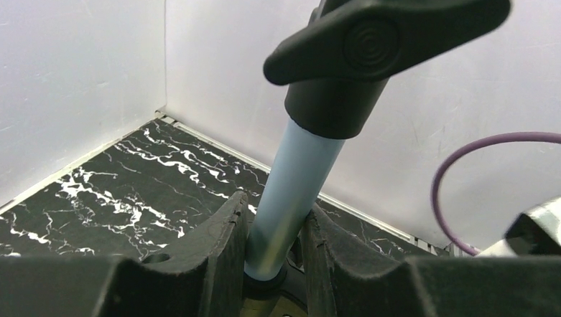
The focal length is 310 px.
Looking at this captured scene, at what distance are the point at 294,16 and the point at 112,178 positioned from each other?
0.423 metres

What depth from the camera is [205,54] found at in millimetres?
636

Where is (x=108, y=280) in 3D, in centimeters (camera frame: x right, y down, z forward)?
(-1.8, 1.3, 3.2)

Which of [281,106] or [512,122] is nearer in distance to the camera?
[512,122]

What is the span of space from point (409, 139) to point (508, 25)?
0.716 ft

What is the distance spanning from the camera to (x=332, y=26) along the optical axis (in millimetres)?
71

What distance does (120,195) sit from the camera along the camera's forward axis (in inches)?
20.48

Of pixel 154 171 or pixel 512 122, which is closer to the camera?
pixel 512 122

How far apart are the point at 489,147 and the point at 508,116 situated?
5.9cm

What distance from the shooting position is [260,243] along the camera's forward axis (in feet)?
0.415

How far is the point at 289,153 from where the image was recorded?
0.330 ft

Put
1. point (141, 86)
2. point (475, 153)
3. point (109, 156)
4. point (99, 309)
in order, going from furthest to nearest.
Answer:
point (141, 86), point (109, 156), point (475, 153), point (99, 309)

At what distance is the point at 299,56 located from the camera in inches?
2.97

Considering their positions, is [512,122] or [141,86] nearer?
[512,122]

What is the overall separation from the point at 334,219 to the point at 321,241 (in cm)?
54.7

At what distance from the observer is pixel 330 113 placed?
0.087 m

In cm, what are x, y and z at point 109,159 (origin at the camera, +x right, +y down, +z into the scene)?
(-31.9, 0.2, 57.5)

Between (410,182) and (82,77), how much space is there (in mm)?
620

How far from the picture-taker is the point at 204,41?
24.52 inches

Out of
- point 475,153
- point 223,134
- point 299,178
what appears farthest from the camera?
point 223,134

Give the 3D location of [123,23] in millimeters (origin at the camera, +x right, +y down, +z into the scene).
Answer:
(-275, -236, 541)

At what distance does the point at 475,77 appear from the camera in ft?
1.564

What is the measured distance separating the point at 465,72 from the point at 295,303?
47.8cm
